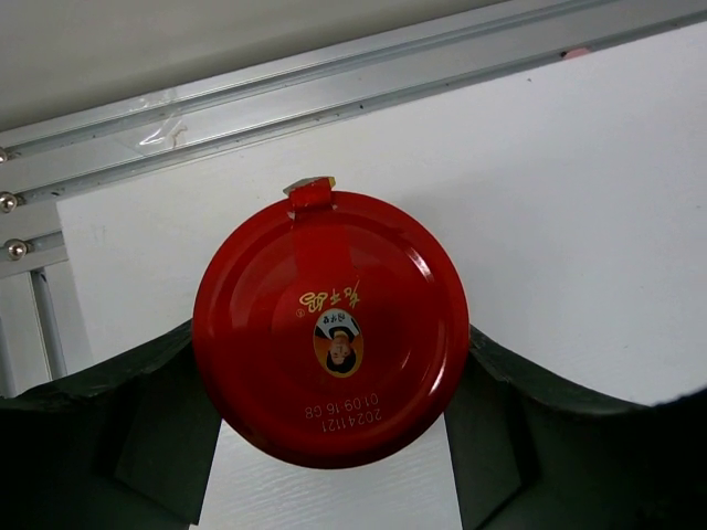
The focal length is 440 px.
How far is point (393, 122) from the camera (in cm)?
25.2
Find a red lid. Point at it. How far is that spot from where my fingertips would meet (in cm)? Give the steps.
Where the fingertips would meet: pixel (335, 317), depth ~ 14.9 cm
Red lid: pixel (333, 319), depth ~ 10.2 cm
Forward = object depth - fingertip depth = 10.2 - 14.9 = -4.7 cm
Right of the fingertips ~ 0.1 cm
Down from the fingertips ~ -0.5 cm
Distance = sqrt(forward**2 + right**2 + down**2) = sqrt((-4.7)**2 + 0.1**2 + (-0.5)**2) = 4.7 cm
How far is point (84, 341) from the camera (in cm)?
24.7
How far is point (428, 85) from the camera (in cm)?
26.8
